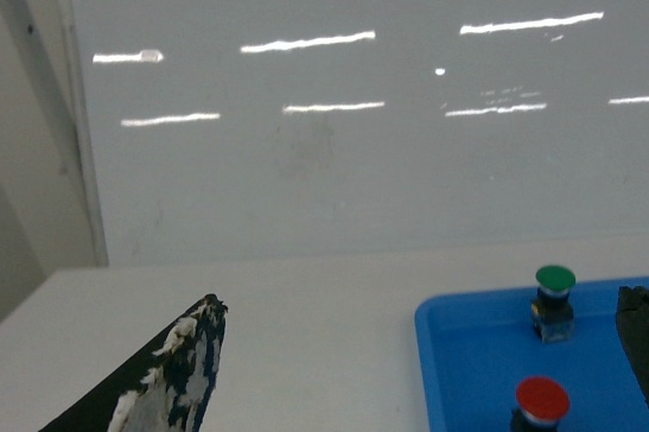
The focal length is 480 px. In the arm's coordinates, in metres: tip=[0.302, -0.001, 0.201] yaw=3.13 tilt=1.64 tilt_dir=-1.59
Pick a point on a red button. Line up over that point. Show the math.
Red button: at (542, 398)
Where the gripper would land: below the picture
Gap right in the picture ≈ 0.092 m
Gap up in the picture ≈ 0.165 m
Picture right, in the arm's axes = (cos(yaw), sin(yaw)) = (cos(3.13), sin(3.13)) = (-1.000, 0.012)
Picture up, in the arm's axes = (-sin(yaw), cos(yaw)) = (-0.012, -1.000)
Move = gap right * picture right + gap up * picture up = 0.092 * (-1.000, 0.012) + 0.165 * (-0.012, -1.000) = (-0.094, -0.164) m
Goal = tip + move = (0.302, -0.001) + (-0.094, -0.164) = (0.208, -0.165) m
Distance to move = sqrt((-0.094)^2 + (-0.164)^2) = 0.189 m
Lined up to begin with (within 0.02 m)? 0.189 >= 0.02, so no
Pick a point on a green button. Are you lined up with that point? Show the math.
Green button: at (554, 280)
Where the gripper would land: below the picture
Gap right in the picture ≈ 0.145 m
Gap up in the picture ≈ 0.300 m
Picture right, in the arm's axes = (cos(yaw), sin(yaw)) = (cos(3.13), sin(3.13)) = (-1.000, 0.012)
Picture up, in the arm's axes = (-sin(yaw), cos(yaw)) = (-0.012, -1.000)
Move = gap right * picture right + gap up * picture up = 0.145 * (-1.000, 0.012) + 0.300 * (-0.012, -1.000) = (-0.149, -0.298) m
Goal = tip + move = (0.302, -0.001) + (-0.149, -0.298) = (0.153, -0.299) m
Distance to move = sqrt((-0.149)^2 + (-0.298)^2) = 0.333 m
Lined up (within 0.02 m)? 0.333 >= 0.02, so no
